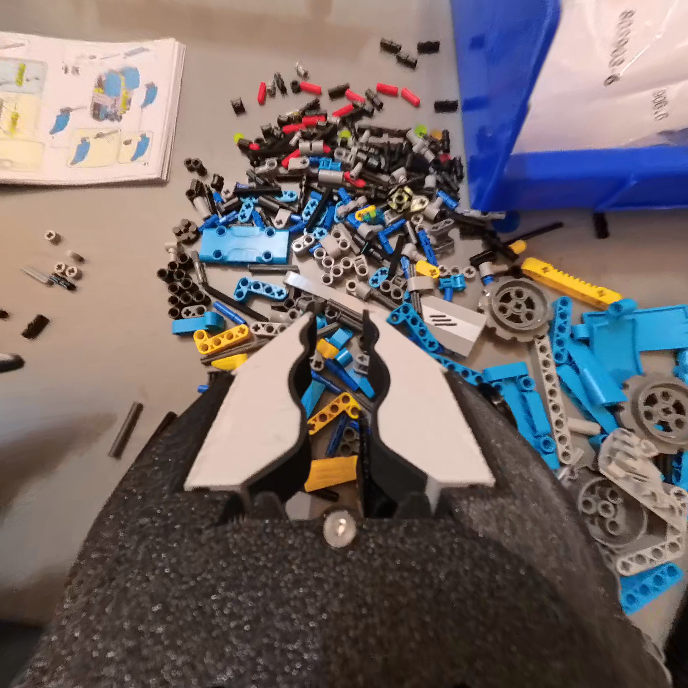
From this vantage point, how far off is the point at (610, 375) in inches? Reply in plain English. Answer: Somewhere near 6.2 inches.
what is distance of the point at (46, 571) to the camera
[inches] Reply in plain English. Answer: That's 6.2 inches.
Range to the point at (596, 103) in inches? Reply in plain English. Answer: I'd say 5.4 inches.
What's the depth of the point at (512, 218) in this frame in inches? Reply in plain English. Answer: Estimated at 7.2 inches.
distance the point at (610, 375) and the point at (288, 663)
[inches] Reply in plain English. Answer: Around 7.7 inches, point to point.
